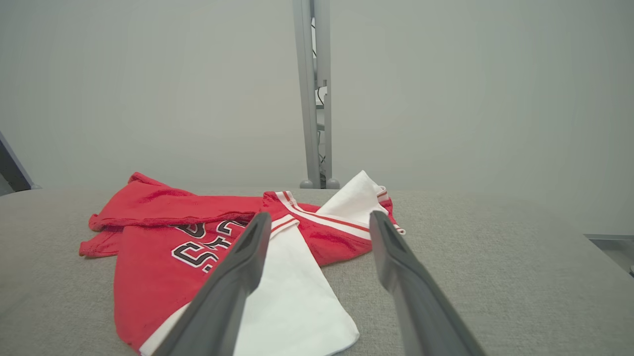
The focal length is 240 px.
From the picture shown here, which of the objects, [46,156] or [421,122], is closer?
[421,122]

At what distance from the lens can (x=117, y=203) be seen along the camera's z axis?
1.007 ft

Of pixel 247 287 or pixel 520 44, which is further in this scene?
pixel 520 44

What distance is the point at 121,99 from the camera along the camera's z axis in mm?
627

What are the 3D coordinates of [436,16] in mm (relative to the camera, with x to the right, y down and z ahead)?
(239, -364, 482)

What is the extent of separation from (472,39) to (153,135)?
80.9 cm

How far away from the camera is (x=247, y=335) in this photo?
0.173 metres

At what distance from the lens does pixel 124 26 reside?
21.27 inches

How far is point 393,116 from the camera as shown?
593 mm

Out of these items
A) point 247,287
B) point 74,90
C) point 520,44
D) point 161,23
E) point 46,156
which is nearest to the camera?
point 247,287

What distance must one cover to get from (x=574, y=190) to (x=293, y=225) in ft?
2.646

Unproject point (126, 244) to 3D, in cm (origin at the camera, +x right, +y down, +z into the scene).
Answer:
(-19.7, 5.0, 24.9)

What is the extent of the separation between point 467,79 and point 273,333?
0.622 metres

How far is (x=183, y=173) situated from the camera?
72.4 cm

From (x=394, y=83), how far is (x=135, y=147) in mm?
721

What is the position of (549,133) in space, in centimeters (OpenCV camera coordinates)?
(55.2, -15.1, 56.3)

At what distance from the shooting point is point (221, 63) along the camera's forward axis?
56.6cm

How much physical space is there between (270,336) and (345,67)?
21.87 inches

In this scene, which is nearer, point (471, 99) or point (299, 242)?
point (299, 242)

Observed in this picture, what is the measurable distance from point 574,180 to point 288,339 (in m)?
0.829

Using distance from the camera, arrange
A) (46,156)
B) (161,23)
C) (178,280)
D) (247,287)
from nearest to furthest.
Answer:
(247,287), (178,280), (161,23), (46,156)

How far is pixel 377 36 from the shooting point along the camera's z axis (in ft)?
1.685

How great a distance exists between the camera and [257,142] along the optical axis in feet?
2.154
